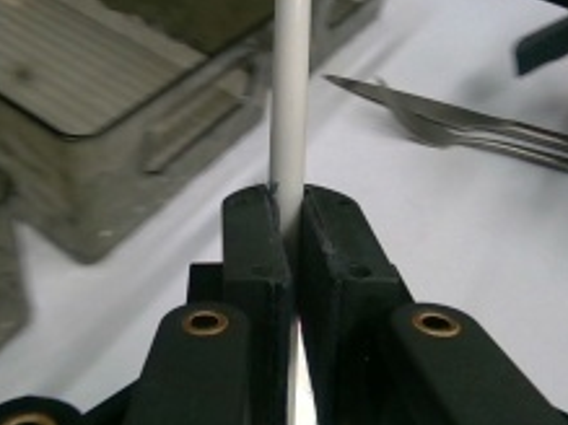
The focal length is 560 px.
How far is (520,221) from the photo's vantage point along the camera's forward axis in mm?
322

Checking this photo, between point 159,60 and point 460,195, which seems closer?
point 460,195

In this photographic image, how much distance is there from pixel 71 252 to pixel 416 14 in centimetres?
34.6

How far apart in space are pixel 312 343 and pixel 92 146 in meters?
0.138

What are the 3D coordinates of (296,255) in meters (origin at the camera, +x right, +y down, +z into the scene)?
(0.002, 0.008, 0.102)

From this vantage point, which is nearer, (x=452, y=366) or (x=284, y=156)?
(x=452, y=366)

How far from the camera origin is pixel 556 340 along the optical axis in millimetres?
272

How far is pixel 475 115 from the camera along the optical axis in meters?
0.376

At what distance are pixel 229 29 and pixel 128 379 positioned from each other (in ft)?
0.669

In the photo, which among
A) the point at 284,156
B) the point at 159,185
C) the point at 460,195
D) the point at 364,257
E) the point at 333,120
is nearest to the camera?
the point at 364,257

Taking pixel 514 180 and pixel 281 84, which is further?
pixel 514 180

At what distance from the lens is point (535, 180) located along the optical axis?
1.143ft

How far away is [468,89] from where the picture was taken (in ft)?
1.316

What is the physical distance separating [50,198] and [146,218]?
5.2 cm

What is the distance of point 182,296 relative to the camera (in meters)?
0.246

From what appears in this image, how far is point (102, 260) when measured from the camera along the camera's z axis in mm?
251

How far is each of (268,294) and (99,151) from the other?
0.145 m

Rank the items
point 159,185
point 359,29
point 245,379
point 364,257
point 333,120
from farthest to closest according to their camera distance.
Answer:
1. point 359,29
2. point 333,120
3. point 159,185
4. point 364,257
5. point 245,379

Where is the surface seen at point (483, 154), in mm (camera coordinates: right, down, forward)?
(122, -36, 357)

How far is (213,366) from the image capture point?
0.063m

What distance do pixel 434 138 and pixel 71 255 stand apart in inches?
8.88

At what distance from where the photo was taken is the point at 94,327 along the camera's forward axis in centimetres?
22.8

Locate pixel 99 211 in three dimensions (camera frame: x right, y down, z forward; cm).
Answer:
(-7.6, -0.1, 22.5)
